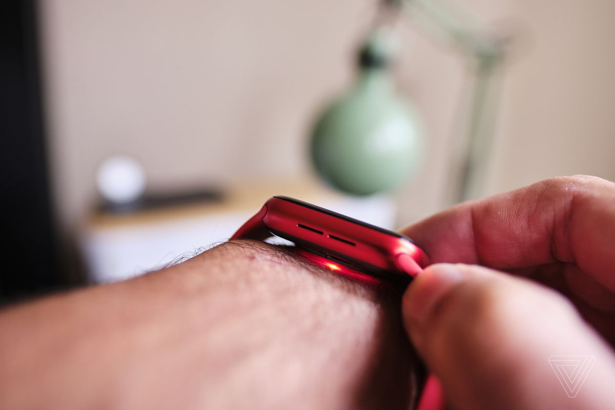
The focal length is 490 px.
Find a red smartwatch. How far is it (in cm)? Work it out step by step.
Pixel: (336, 238)
Edge pixels: (253, 216), (425, 264)
Apparent size = sqrt((425 - 253)**2 + (264 - 216)**2) = 179 px
Actual size ~ 4.3 cm
Distance from the camera = focal length * actual size / apparent size = 490 * 4.3 / 179 = 11.8 cm
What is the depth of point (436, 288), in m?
0.106
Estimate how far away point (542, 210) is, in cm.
13.1
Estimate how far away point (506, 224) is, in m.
0.137
